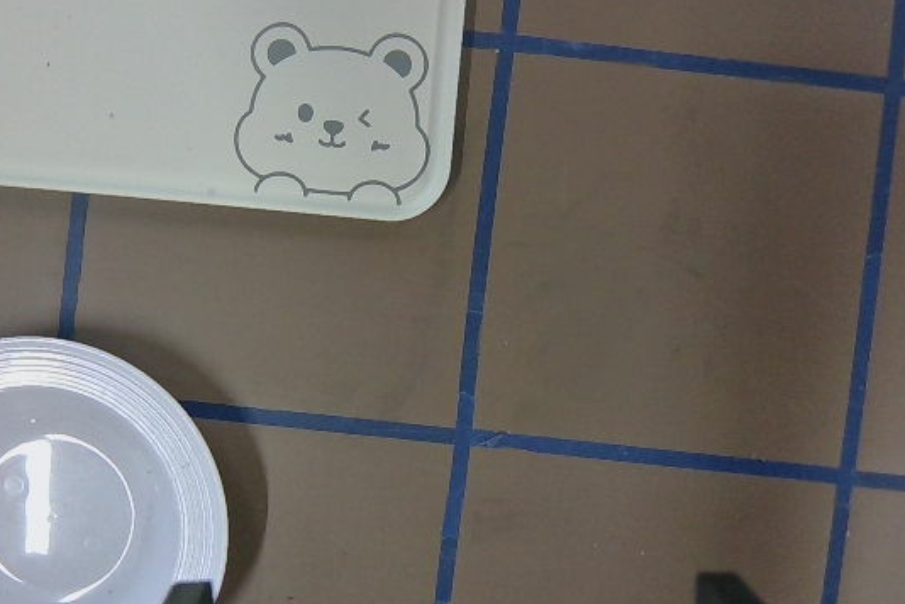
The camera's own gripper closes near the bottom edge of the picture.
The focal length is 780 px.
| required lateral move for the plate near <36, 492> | left |
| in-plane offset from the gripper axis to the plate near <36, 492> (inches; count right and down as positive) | [-9, 3] |
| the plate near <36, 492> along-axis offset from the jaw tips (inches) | 12 |
